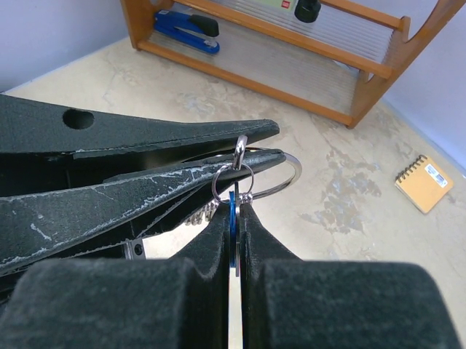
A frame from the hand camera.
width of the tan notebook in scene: 3.4 in.
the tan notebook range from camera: 22.0 in.
